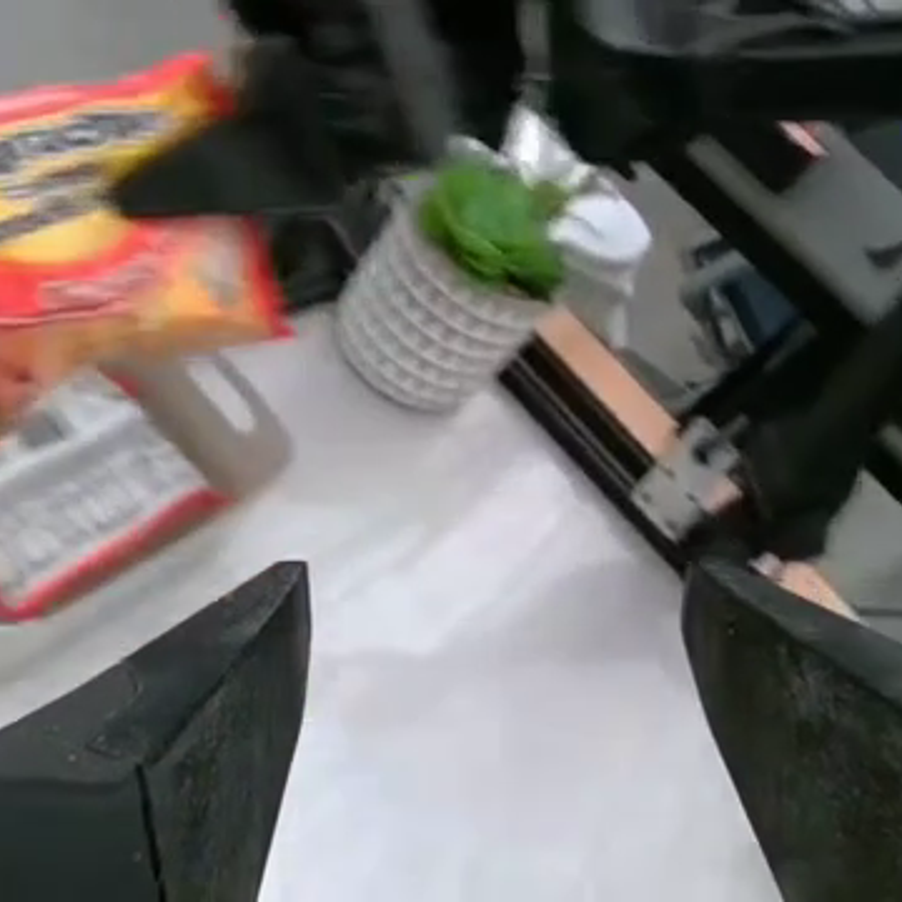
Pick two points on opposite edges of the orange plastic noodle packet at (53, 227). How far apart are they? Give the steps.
True size ≈ 8.9 cm
Endpoints: (13, 96), (95, 359)
Apparent size = √((95 − 13)² + (359 − 96)²) = 275 px
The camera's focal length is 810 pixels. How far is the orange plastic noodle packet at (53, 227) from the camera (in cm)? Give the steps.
Distance = focal length × true size ÷ apparent size = 810 × 8.9 ÷ 275 = 26.2 cm
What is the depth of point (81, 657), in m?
0.397
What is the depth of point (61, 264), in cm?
25.8
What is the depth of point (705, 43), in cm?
36.3
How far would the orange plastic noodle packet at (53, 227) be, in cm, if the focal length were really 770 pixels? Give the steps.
Distance = focal length × true size ÷ apparent size = 770 × 8.9 ÷ 275 = 24.9 cm
